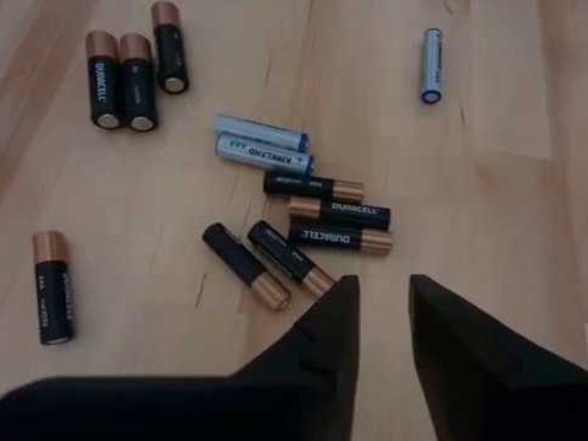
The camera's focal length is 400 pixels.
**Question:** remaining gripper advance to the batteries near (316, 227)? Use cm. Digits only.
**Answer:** 5.6

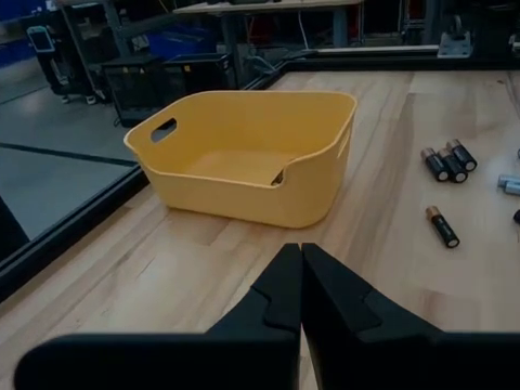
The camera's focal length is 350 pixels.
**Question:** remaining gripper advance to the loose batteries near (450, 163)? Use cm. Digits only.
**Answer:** 23.8

